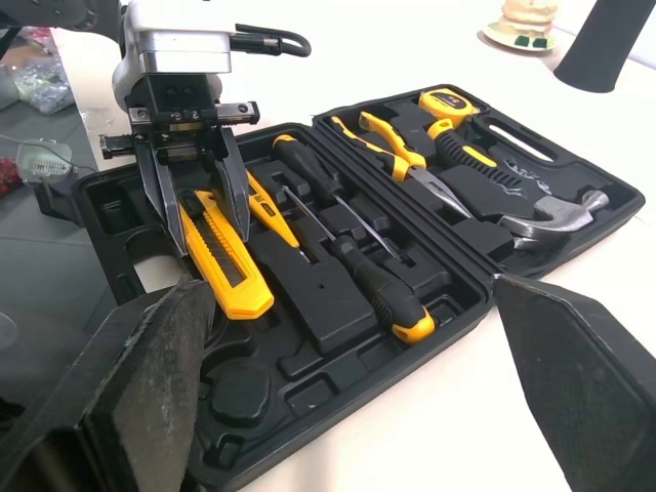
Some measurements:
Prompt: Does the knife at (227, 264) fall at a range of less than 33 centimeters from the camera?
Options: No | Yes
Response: Yes

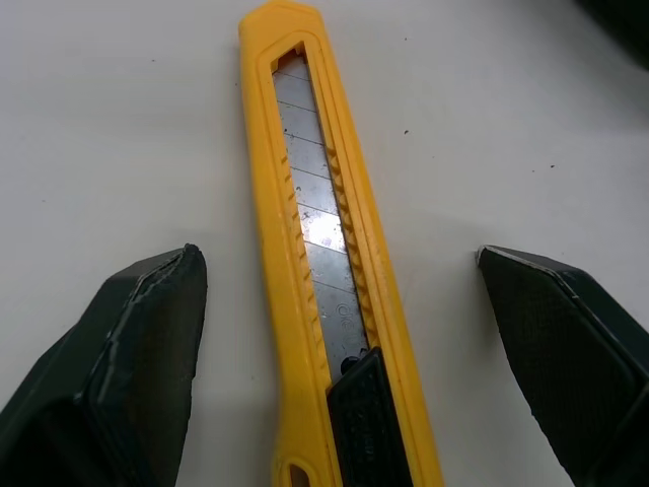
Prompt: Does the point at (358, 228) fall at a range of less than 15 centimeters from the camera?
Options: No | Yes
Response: Yes

